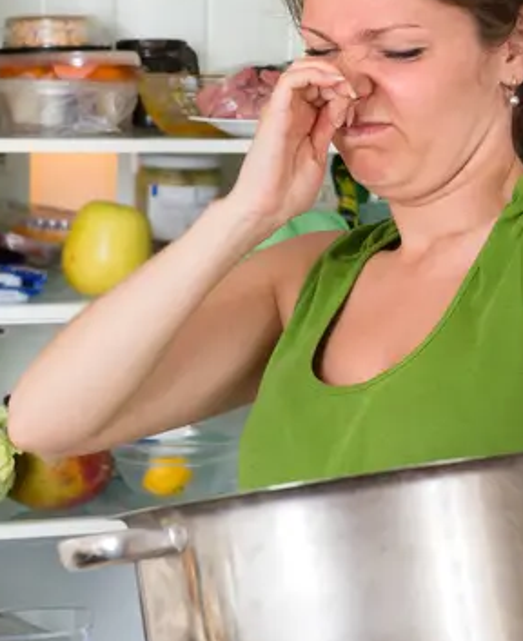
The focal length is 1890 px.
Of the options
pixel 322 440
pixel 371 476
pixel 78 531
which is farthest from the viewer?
pixel 78 531

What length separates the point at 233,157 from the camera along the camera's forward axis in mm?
2549

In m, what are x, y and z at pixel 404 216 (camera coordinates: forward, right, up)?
(1.15, 0.09, 0.06)

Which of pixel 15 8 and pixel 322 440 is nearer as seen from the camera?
pixel 322 440

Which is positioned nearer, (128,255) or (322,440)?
(322,440)

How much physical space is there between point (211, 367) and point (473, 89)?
28cm

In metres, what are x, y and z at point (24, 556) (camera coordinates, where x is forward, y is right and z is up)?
(2.43, -0.30, -0.30)

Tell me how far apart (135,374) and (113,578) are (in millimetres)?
1318

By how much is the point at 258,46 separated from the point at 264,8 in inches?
2.1

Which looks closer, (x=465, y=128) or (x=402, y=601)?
(x=402, y=601)

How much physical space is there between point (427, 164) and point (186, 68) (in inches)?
52.5

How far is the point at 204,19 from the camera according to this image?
100 inches

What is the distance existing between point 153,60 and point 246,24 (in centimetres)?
22

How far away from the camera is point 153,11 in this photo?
2.52 metres

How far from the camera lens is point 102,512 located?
2.31 meters

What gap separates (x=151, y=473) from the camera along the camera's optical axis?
7.66 feet

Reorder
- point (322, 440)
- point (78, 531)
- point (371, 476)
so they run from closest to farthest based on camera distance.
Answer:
point (371, 476)
point (322, 440)
point (78, 531)

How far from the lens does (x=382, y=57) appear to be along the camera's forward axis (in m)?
1.07

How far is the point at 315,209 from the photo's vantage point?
2.28 meters

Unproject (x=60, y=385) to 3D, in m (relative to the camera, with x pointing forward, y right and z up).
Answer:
(1.18, -0.12, -0.04)

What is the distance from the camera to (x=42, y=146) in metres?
2.20

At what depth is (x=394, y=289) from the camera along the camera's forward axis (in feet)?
3.78

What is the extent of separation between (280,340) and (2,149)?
107 cm
